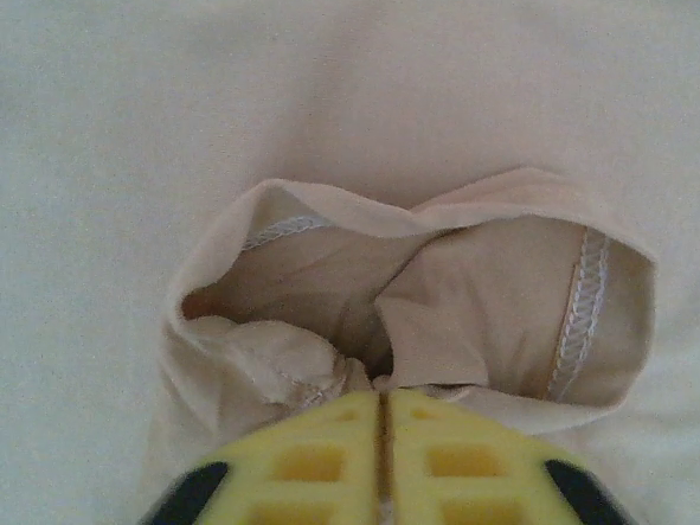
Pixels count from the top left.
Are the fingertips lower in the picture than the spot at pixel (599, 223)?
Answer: yes
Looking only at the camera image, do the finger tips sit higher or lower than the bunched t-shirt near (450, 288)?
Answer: lower
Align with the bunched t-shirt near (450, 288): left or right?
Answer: right
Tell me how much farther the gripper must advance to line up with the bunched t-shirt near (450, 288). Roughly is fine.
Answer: 2 centimetres
